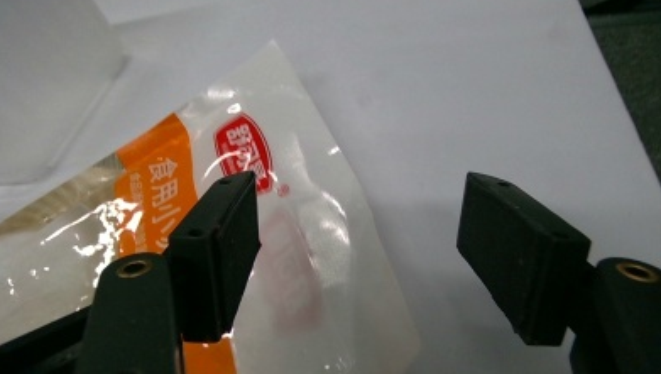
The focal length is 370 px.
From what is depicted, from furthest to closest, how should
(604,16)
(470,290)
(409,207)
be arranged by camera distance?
(604,16) > (409,207) > (470,290)

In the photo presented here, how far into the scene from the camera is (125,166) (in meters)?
0.177

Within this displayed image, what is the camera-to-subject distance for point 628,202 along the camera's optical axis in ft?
0.400

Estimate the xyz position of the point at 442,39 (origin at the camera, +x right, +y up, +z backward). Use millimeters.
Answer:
(58, 77, -191)

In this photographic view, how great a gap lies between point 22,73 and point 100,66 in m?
0.056

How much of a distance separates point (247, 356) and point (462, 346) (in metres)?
0.069

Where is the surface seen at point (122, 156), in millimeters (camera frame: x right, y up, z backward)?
(-103, 15, -180)

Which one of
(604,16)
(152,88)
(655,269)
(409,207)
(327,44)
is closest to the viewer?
(655,269)

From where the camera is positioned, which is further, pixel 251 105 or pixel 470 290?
pixel 251 105

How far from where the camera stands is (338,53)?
0.208 m

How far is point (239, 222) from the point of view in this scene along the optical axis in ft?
0.278

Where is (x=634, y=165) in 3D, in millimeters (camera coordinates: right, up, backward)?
(106, 8, -128)

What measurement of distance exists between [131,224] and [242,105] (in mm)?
73

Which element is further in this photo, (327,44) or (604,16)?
(604,16)

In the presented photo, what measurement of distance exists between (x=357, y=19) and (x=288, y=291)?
0.169m

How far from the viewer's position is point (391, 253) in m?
0.135

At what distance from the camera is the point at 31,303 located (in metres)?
0.144

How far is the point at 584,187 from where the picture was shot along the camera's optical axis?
0.422ft

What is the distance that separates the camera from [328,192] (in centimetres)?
15.6

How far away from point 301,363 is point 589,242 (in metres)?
0.090

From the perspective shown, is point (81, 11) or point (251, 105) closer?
point (251, 105)

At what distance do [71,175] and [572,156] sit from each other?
25.5cm

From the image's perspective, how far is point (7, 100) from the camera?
0.191 m
